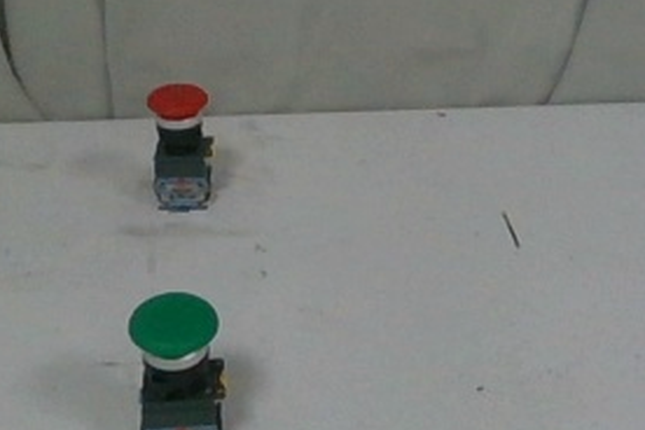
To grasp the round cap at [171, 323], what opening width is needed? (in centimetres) 3.6 centimetres.
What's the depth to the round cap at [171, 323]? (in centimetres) 39.5 centimetres.
